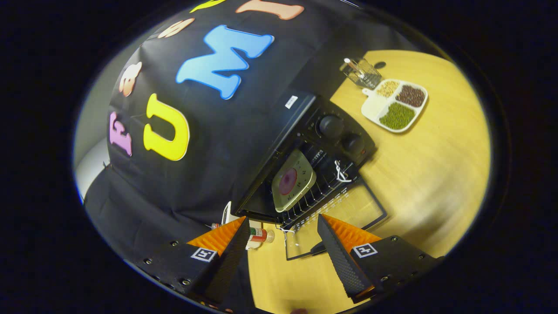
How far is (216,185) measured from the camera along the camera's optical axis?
69.8 cm

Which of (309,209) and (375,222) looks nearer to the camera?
(375,222)

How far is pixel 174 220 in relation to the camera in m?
0.728

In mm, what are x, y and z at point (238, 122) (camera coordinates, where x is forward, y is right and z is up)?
(557, -180, 182)

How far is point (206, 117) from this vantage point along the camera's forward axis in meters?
0.526

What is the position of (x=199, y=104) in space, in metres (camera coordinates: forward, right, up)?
(0.495, -0.355, 0.275)

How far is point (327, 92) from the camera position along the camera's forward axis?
0.468 m

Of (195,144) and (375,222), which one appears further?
(195,144)

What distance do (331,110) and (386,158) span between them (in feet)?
0.520

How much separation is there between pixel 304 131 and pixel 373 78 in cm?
30.4

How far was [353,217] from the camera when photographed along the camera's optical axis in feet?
0.700

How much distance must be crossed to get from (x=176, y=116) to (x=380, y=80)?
0.790m

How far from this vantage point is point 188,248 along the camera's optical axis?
0.199 ft

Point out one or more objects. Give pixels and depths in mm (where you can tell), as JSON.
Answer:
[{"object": "black oven", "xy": [313, 144], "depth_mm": 210}, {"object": "glass", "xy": [361, 72]}, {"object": "divided dish", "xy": [395, 105]}, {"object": "wooden table", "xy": [435, 165]}]

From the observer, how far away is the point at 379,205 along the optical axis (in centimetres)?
16.0

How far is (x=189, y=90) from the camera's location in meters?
0.452

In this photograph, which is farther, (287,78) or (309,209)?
(287,78)

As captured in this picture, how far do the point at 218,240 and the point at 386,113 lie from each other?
0.369 meters
